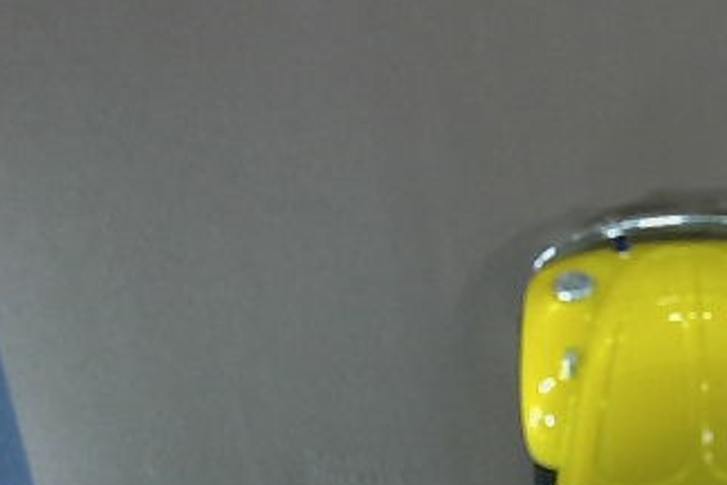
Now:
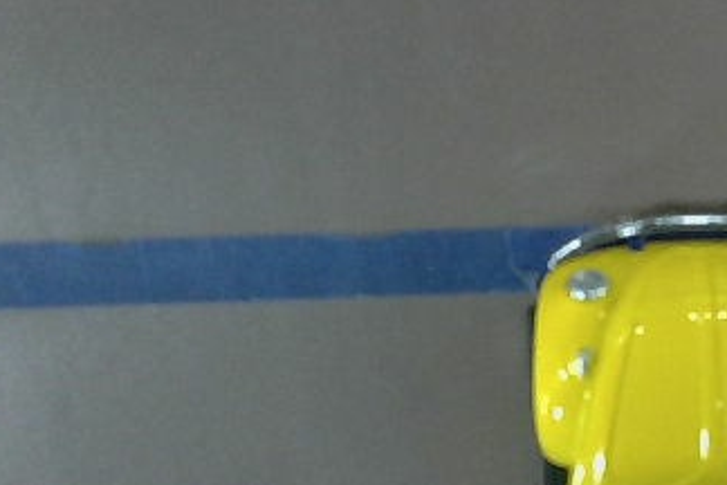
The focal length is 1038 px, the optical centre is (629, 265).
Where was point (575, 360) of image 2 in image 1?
moved
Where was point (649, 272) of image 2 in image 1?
moved
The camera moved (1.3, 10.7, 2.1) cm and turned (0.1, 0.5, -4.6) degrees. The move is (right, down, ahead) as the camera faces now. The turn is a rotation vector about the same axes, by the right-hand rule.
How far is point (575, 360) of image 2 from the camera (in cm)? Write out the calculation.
Same point in image 1: it moved, so can't triangulate
Estimated depth ≈ 14.6 cm
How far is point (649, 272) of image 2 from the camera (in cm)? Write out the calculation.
Same point in image 1: it moved, so can't triangulate
Estimated depth ≈ 14.7 cm
